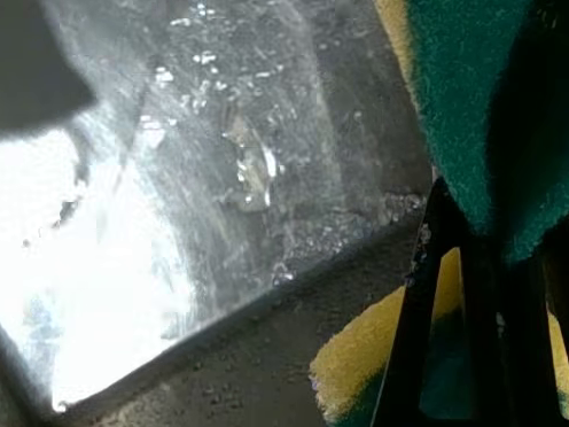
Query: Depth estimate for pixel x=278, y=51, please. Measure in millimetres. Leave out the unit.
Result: 515
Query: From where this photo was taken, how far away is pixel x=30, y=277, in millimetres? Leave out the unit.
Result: 467
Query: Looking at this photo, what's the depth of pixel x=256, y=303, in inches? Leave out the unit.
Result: 20.4
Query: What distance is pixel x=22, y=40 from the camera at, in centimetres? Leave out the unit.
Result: 46.0
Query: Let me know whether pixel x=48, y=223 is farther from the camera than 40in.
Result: No.
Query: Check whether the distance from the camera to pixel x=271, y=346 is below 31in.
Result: Yes.
